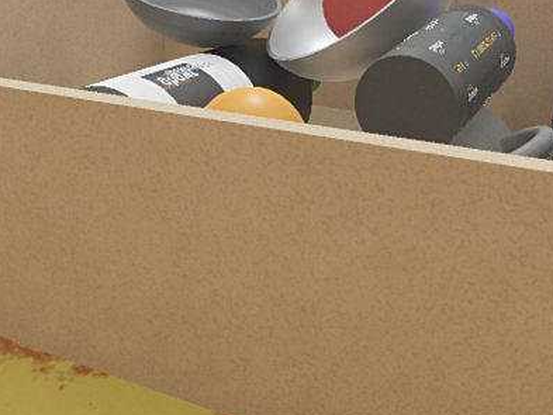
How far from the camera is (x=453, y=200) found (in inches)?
13.16

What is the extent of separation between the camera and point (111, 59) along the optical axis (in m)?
0.81

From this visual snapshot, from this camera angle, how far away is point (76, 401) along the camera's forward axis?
47.8cm

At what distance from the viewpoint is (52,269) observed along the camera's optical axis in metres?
0.48

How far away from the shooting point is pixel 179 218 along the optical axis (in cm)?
41.2

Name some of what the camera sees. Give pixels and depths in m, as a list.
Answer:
- bowl (197, 0): 0.688 m
- bottle (438, 76): 0.443 m

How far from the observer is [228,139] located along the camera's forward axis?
0.38 m

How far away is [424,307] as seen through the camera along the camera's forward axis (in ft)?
1.20

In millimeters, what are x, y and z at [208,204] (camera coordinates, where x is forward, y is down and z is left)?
(398, -1, 31)

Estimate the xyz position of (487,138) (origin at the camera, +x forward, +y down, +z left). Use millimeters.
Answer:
(527, -41, -125)

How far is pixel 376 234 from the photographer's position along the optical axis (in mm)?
359
